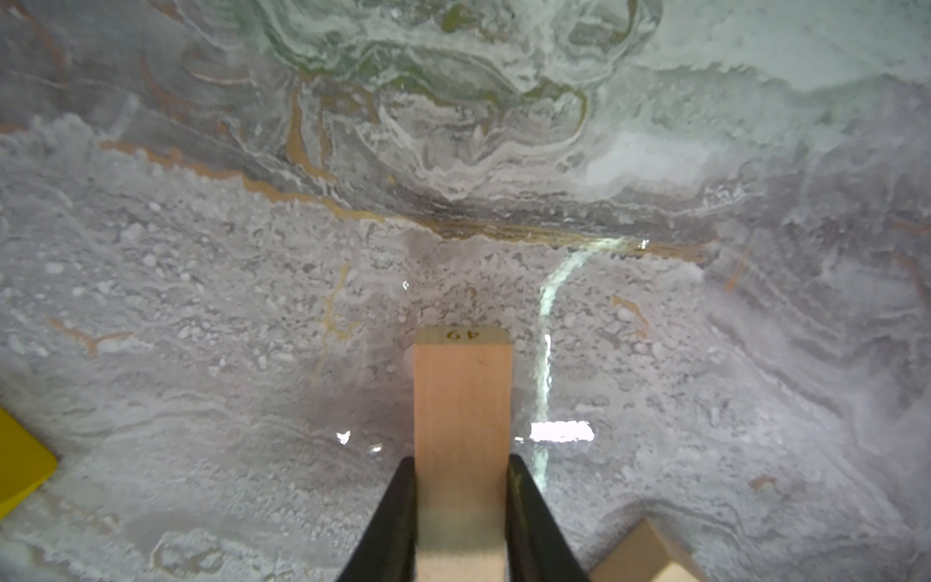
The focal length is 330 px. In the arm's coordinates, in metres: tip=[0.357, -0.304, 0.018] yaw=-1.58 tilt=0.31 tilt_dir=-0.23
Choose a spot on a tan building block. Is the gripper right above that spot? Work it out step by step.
Tan building block: pixel (460, 398)
Where the gripper would land: (462, 470)
Gap right in the picture ≈ -0.001 m
Gap up in the picture ≈ 0.026 m
Picture right, in the arm's axes = (cos(yaw), sin(yaw)) = (cos(-1.58), sin(-1.58)) = (-0.009, -1.000)
Picture up, in the arm's axes = (-sin(yaw), cos(yaw)) = (1.000, -0.009)
Move = gap right × picture right + gap up × picture up = -0.001 × (-0.009, -1.000) + 0.026 × (1.000, -0.009) = (0.026, 0.001) m
New position = tip + move = (0.357, -0.304) + (0.026, 0.001) = (0.383, -0.303) m
Distance to move = √(0.026² + 0.001²) = 0.026 m
Lined up (within 0.02 m)? 0.026 ≥ 0.02, so no
